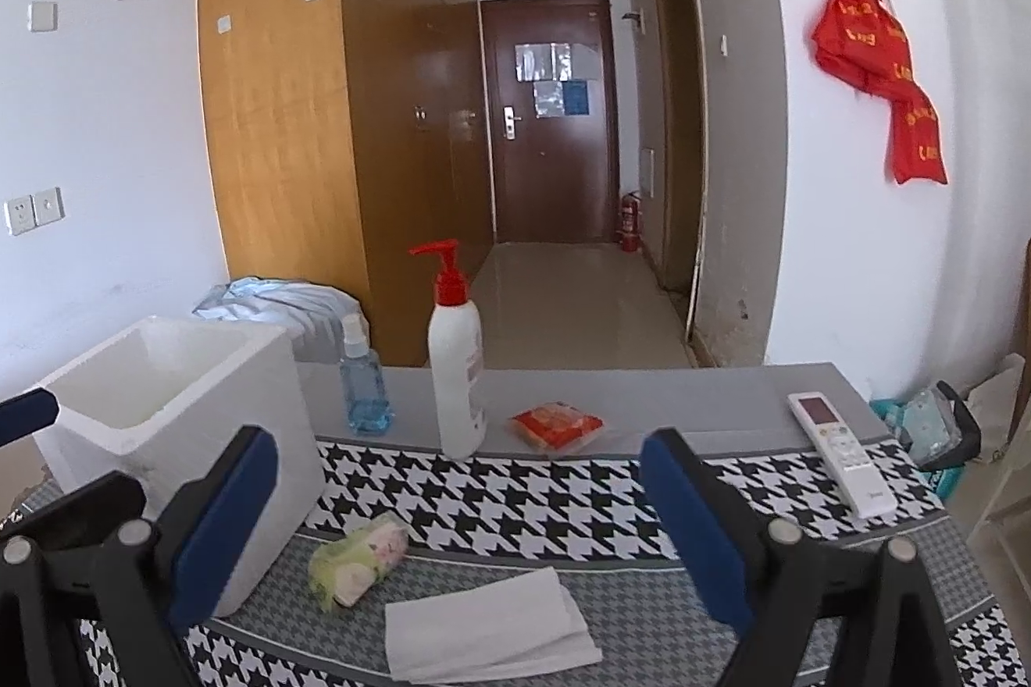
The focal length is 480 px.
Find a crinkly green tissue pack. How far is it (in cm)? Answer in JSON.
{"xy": [358, 560], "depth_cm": 28.8}
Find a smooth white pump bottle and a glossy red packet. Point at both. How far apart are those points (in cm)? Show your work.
Smooth white pump bottle: pixel (455, 384), depth ≈ 40.1 cm
Glossy red packet: pixel (557, 425), depth ≈ 42.8 cm
Difference in the image plane ≈ 10.4 cm
Depth difference = 42.8 − 40.1 = 2.7 cm
Distance = √(difference in the image plane² + depth difference²) = √(10.4² + 2.7²) = 10.7 cm
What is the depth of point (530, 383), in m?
0.544
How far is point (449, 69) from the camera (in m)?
2.504
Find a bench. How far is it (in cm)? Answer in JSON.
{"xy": [653, 392], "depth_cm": 49.8}
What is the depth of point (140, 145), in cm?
117.9
